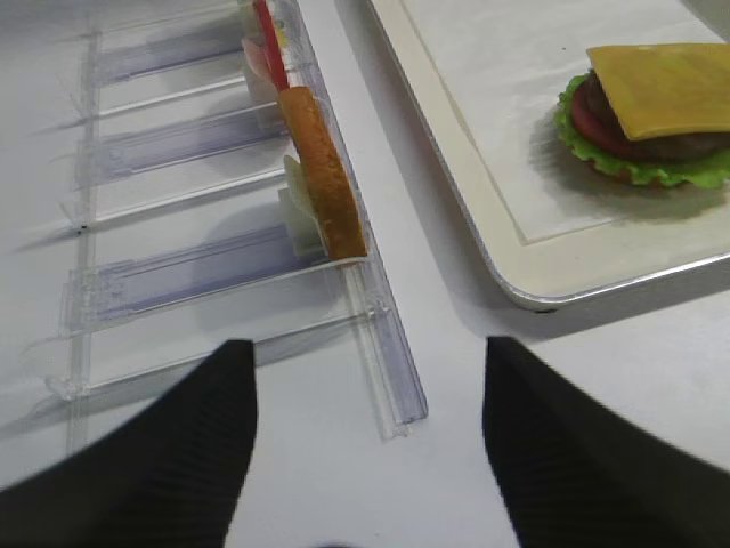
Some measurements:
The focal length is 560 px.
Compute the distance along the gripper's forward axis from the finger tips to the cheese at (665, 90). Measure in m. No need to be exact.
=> About 0.23 metres along the axis.
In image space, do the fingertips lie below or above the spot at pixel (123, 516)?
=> In the frame, the fingertips are above the spot at pixel (123, 516).
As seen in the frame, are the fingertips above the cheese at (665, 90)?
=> No.
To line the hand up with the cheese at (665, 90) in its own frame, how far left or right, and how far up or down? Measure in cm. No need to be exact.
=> It's 17 centimetres to the right and 4 centimetres up.
